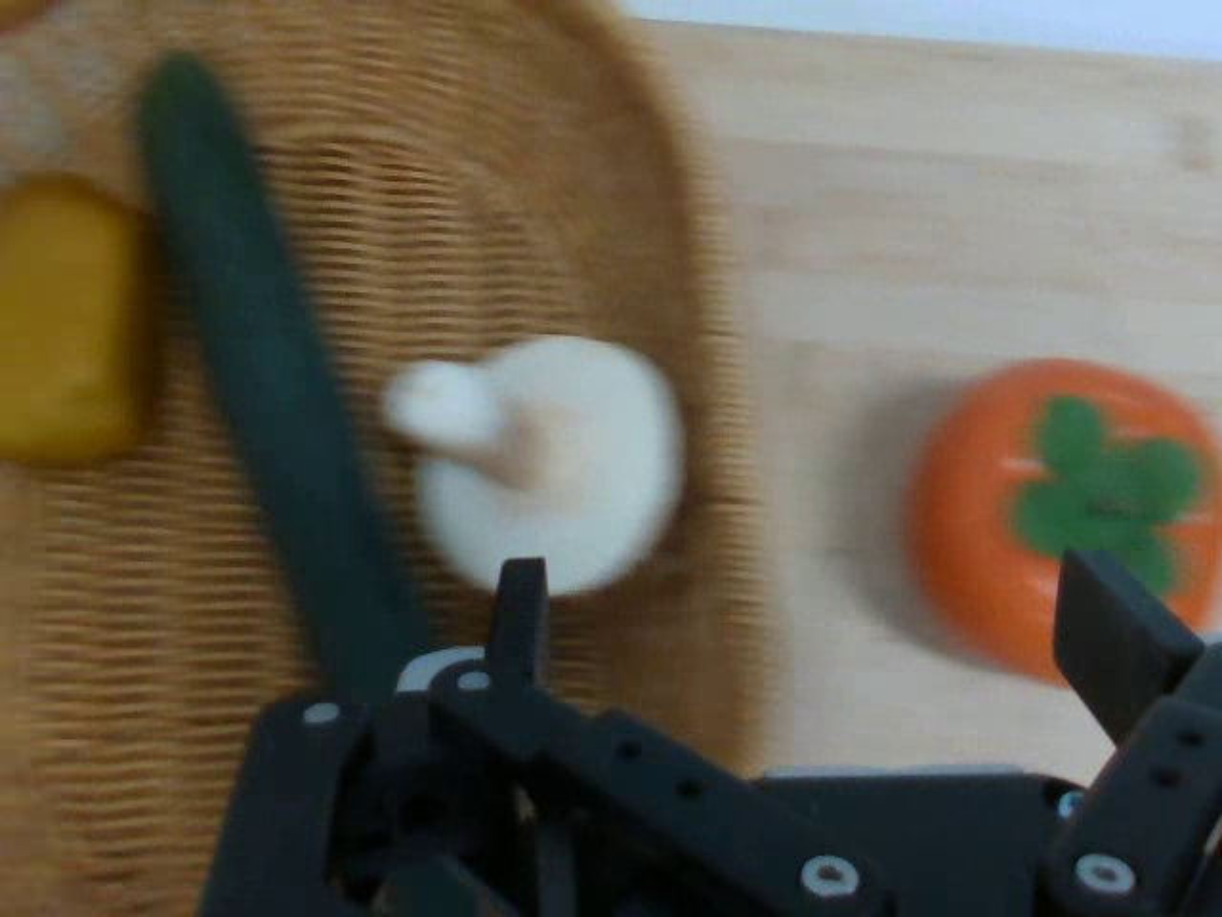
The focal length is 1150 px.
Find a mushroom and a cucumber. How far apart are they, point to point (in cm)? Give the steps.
Mushroom: at (554, 459), depth ≈ 31.2 cm
Cucumber: at (268, 419), depth ≈ 31.8 cm
Gap in the image plane ≈ 8.0 cm
Depth gap = 31.8 − 31.2 = 0.6 cm
Total distance = √(gap in the image plane² + depth gap²) = √(8.0² + 0.6²) = 8.0 cm
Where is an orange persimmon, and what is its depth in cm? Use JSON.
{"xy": [1049, 509], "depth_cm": 28.8}
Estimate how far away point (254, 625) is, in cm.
34.4
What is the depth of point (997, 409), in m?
0.30
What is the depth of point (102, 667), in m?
0.34
